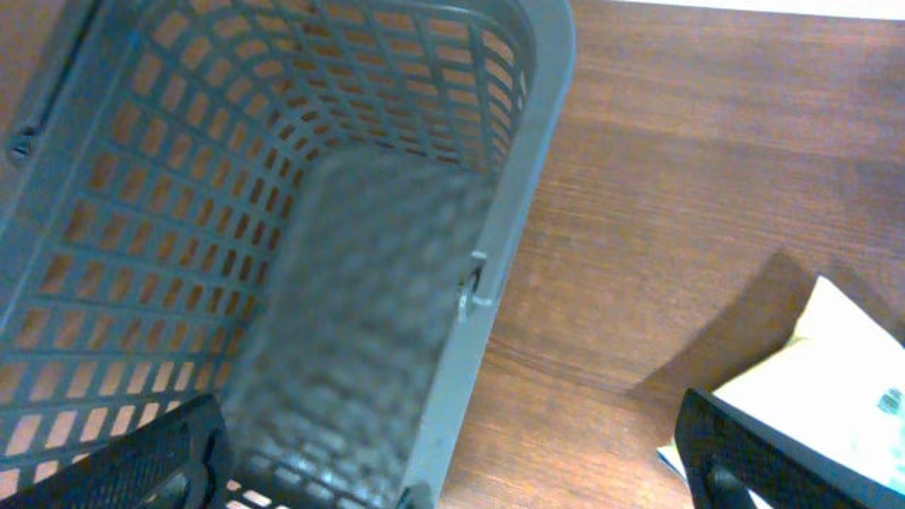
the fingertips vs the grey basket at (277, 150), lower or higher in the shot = lower
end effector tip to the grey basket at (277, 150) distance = 42 cm
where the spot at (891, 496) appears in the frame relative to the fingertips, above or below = below
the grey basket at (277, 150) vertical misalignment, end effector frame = 3 cm down
